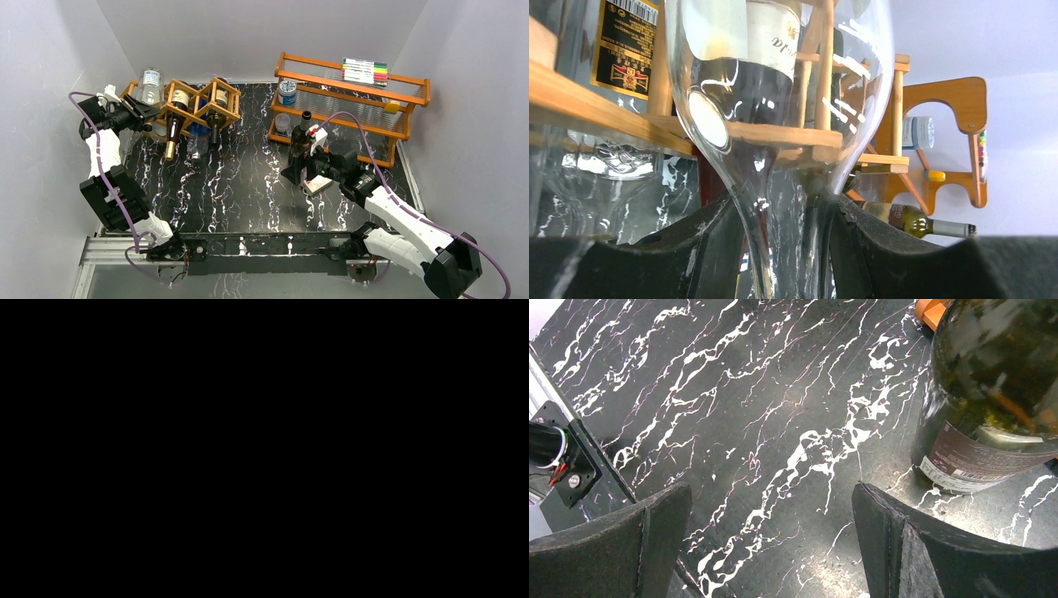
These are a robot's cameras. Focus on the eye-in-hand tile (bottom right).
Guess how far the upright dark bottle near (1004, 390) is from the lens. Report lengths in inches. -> 4.1 in.
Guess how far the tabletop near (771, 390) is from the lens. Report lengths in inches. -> 14.0 in.
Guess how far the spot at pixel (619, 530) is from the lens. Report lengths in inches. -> 3.2 in.
